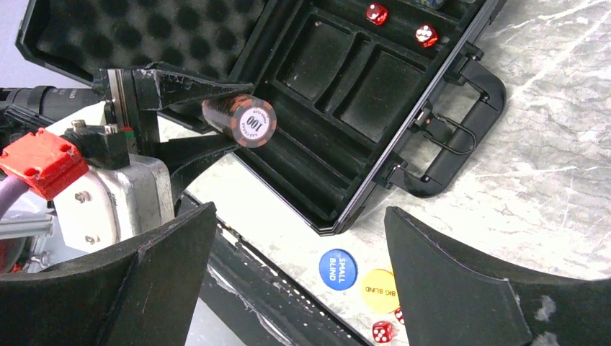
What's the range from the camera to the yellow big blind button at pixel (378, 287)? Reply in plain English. Maybe 35.5 centimeters.
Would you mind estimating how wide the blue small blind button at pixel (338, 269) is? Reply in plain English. The blue small blind button at pixel (338, 269): about 4.8 centimeters.
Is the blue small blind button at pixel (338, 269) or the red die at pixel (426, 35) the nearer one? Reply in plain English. The closer one is the red die.
